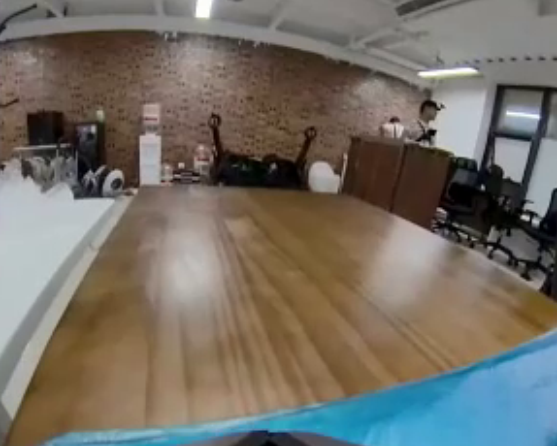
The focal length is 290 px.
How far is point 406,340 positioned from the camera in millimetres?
213

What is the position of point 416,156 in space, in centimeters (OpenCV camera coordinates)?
(131.9, -67.8, 276.4)

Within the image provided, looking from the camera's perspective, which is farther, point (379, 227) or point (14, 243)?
point (379, 227)

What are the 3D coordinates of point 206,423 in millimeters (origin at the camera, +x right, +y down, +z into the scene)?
(-35, 97, 118)

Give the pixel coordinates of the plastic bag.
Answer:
(472,410)

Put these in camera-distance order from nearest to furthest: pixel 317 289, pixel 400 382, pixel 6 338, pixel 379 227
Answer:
pixel 6 338 → pixel 400 382 → pixel 317 289 → pixel 379 227

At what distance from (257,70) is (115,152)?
8.174ft

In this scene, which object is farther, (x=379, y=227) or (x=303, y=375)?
(x=379, y=227)

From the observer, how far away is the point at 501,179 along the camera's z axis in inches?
140.77

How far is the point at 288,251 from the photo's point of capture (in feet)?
1.219

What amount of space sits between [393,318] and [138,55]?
4986 mm

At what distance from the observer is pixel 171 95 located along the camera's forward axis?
4.222m

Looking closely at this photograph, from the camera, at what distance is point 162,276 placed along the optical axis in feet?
0.871

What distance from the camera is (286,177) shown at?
13.260 feet

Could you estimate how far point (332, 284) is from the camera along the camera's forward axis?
0.965ft

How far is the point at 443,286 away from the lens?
331 millimetres

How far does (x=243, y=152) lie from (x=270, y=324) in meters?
4.762

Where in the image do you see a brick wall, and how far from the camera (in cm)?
(198, 92), 434.2 cm

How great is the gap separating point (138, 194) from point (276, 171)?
11.356ft
